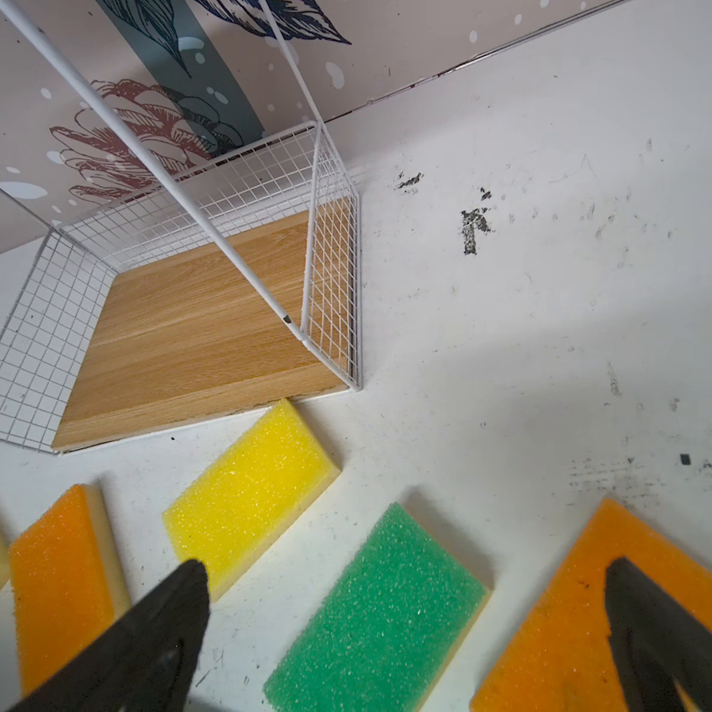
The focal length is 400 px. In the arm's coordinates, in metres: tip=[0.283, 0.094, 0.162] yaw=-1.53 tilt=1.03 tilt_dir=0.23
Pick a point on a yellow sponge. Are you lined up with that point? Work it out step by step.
Yellow sponge: pixel (267, 478)
Going straight down, the gripper lands at: (482, 590)
Error right in the image ≈ -0.137 m
Error up in the image ≈ 0.065 m
Image right, in the arm's axes = (cos(yaw), sin(yaw)) = (cos(-1.53), sin(-1.53)) = (0.041, -0.999)
Image up, in the arm's axes = (-sin(yaw), cos(yaw)) = (0.999, 0.041)
Move = error right × image right + error up × image up = -0.137 × (0.041, -0.999) + 0.065 × (0.999, 0.041) = (0.059, 0.140) m
Target = tip + move = (0.283, 0.094) + (0.059, 0.140) = (0.342, 0.234) m
Distance to move = √(0.059² + 0.140²) = 0.152 m
Lined up (within 0.02 m)? 0.152 ≥ 0.02, so no
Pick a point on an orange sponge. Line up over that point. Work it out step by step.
Orange sponge: pixel (70, 589)
Going straight down, the gripper lands at: (482, 590)
Error right in the image ≈ -0.295 m
Error up in the image ≈ 0.006 m
Image right, in the arm's axes = (cos(yaw), sin(yaw)) = (cos(-1.53), sin(-1.53)) = (0.041, -0.999)
Image up, in the arm's axes = (-sin(yaw), cos(yaw)) = (0.999, 0.041)
Move = error right × image right + error up × image up = -0.295 × (0.041, -0.999) + 0.006 × (0.999, 0.041) = (-0.006, 0.295) m
Target = tip + move = (0.283, 0.094) + (-0.006, 0.295) = (0.277, 0.389) m
Distance to move = √((-0.006)² + 0.295²) = 0.295 m
Lined up before moving (within 0.02 m)? 0.295 ≥ 0.02, so no
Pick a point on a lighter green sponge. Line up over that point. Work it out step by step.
Lighter green sponge: pixel (370, 654)
Going straight down, the gripper lands at: (482, 590)
Error right in the image ≈ -0.061 m
Error up in the image ≈ -0.026 m
Image right, in the arm's axes = (cos(yaw), sin(yaw)) = (cos(-1.53), sin(-1.53)) = (0.041, -0.999)
Image up, in the arm's axes = (-sin(yaw), cos(yaw)) = (0.999, 0.041)
Move = error right × image right + error up × image up = -0.061 × (0.041, -0.999) + (-0.026) × (0.999, 0.041) = (-0.028, 0.060) m
Target = tip + move = (0.283, 0.094) + (-0.028, 0.060) = (0.255, 0.154) m
Distance to move = √((-0.028)² + 0.060²) = 0.066 m
Lined up before moving (within 0.02 m)? 0.066 ≥ 0.02, so no
